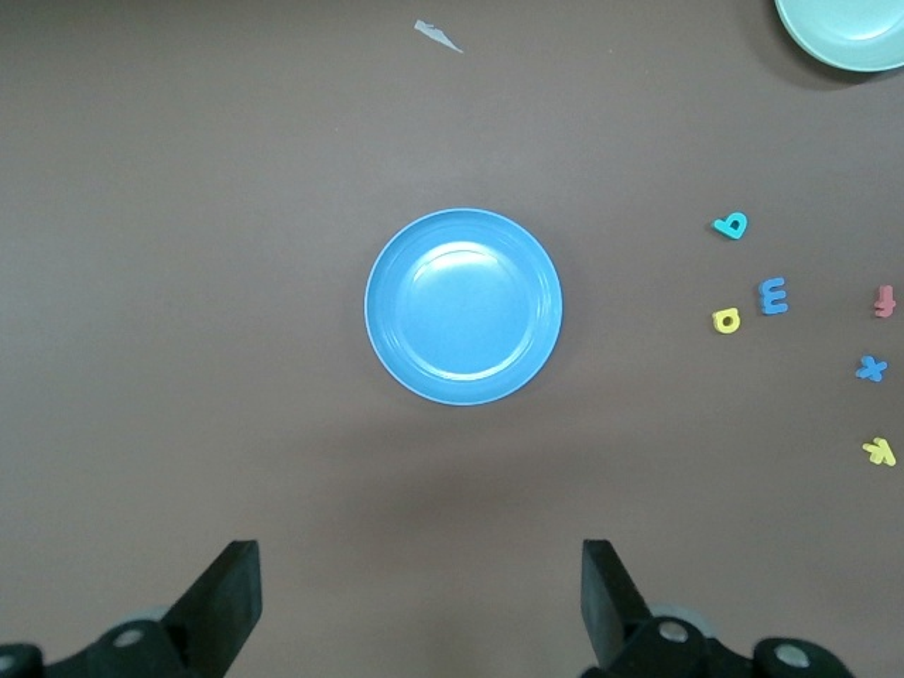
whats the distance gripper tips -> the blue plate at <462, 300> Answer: About 16.4 inches from the blue plate at <462, 300>.
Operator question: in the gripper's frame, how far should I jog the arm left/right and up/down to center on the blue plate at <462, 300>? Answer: Move the gripper 0.6 inches right and 2.9 inches up.
